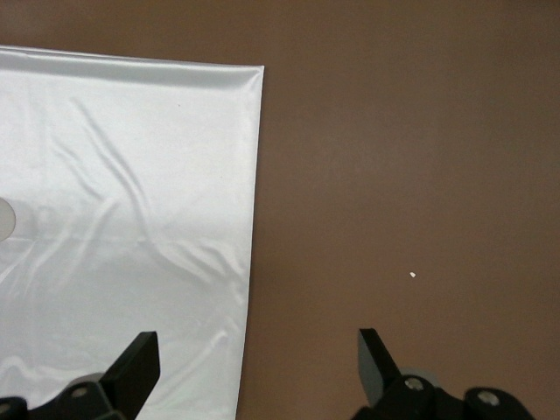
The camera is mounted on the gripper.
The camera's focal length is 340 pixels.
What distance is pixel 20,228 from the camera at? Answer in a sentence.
Pixel 20,228 appears at a camera distance of 0.639 m.
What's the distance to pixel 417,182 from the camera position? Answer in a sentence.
Relative to the camera, pixel 417,182 sits at a depth of 0.614 m.
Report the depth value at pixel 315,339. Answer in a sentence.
The depth at pixel 315,339 is 0.644 m.
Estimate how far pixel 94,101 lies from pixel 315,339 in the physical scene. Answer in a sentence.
In the real scene, pixel 315,339 and pixel 94,101 are separated by 0.604 m, point to point.
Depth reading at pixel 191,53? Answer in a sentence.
In camera coordinates, pixel 191,53 has a depth of 0.605 m.
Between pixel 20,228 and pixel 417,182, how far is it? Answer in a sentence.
The real-world distance between pixel 417,182 and pixel 20,228 is approximately 0.750 m.
